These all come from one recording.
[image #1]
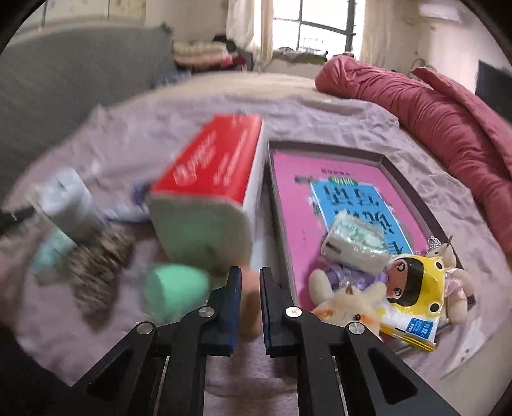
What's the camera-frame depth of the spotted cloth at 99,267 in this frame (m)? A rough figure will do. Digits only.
0.12

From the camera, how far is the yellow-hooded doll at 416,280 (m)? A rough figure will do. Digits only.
0.12

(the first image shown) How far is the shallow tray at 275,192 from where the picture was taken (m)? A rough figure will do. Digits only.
0.22

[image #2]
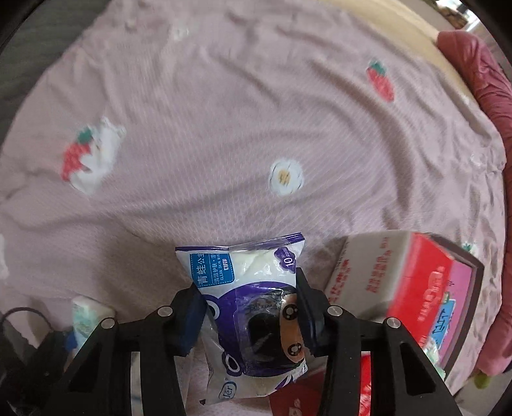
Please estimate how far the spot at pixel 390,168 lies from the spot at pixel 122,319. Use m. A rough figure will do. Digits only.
0.38

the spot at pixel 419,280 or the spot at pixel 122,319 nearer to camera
spot at pixel 419,280

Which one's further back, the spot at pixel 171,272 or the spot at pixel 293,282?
spot at pixel 171,272

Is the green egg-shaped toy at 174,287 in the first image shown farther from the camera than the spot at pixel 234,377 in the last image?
Yes

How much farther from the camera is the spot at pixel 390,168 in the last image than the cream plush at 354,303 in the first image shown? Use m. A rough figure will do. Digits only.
0.11

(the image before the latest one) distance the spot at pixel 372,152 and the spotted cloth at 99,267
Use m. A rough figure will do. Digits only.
0.42

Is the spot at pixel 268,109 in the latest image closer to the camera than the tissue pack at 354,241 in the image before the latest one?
No

